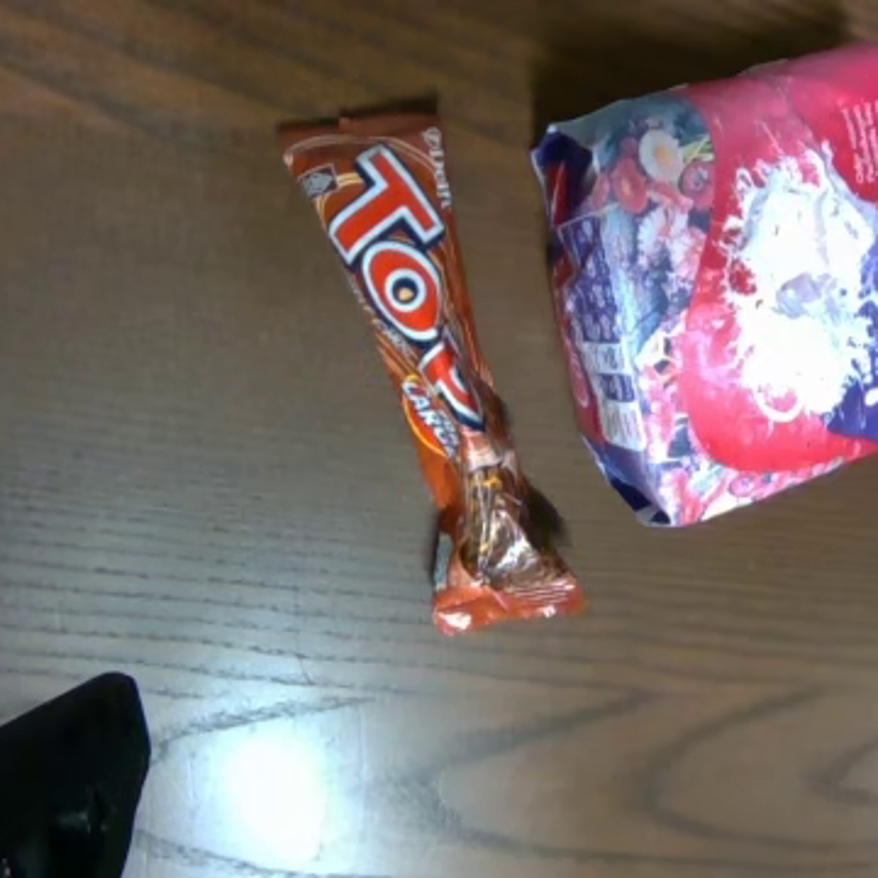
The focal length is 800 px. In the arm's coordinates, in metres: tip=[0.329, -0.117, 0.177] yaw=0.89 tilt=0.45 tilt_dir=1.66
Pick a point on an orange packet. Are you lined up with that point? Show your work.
Orange packet: at (364, 162)
Spot straight below the gripper: (340, 459)
Error right in the picture ≈ 0.007 m
Error up in the picture ≈ 0.093 m
Picture right, in the arm's axes = (cos(yaw), sin(yaw)) = (cos(0.89), sin(0.89)) = (0.629, 0.777)
Picture up, in the arm's axes = (-sin(yaw), cos(yaw)) = (-0.777, 0.629)
Move = error right × picture right + error up × picture up = 0.007 × (0.629, 0.777) + 0.093 × (-0.777, 0.629) = (-0.068, 0.064) m
Goal = tip + move = (0.329, -0.117) + (-0.068, 0.064) = (0.261, -0.053) m
Distance to move = √((-0.068)² + 0.064²) = 0.093 m
Lined up (within 0.02 m)? 0.093 ≥ 0.02, so no
